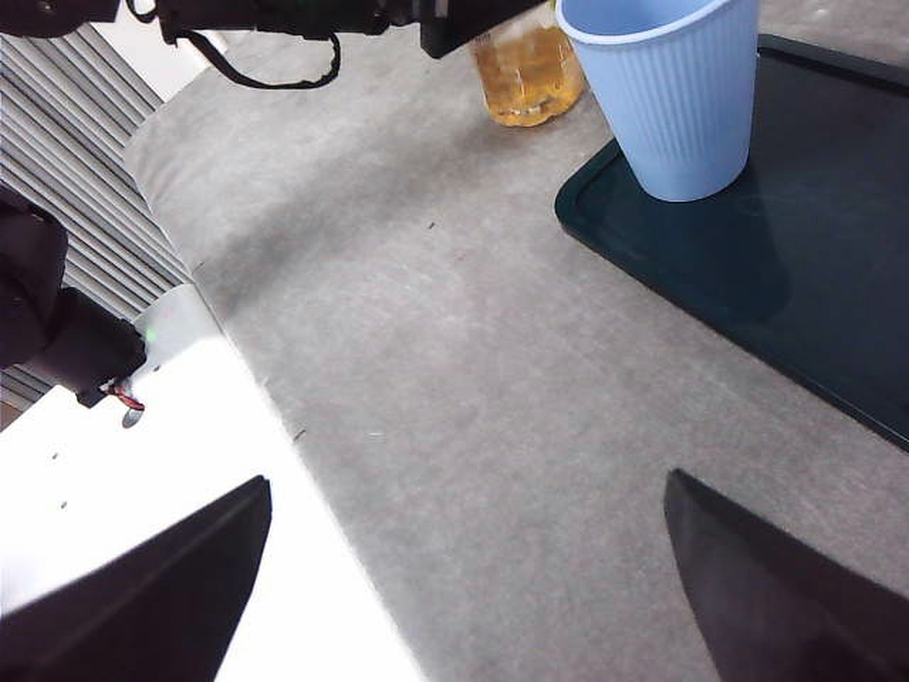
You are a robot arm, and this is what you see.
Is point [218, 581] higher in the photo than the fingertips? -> No.
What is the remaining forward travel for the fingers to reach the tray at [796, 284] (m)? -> 0.166 m more.
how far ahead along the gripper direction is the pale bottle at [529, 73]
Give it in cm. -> Around 30.3 cm forward.
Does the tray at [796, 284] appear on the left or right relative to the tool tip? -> For the tray at [796, 284], it's right.
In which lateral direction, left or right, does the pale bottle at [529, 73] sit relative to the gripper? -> The answer is right.
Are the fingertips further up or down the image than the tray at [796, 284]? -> The fingertips are further down in the image.
